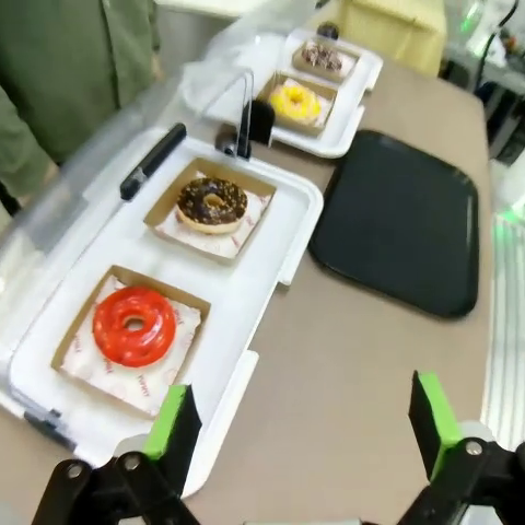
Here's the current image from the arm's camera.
Compared to 20 centimeters, is the chocolate donut at (211, 207) wider?
Answer: no
From where this photo was taken, how far away is the yellow donut at (296, 103)? Reply in plain English.
Answer: Roughly 67.9 centimeters from the viewpoint.
Out of the red donut at (131, 347) and the chocolate donut at (211, 207), which one is the farther away? Reply in plain English.
Answer: My answer is the chocolate donut.
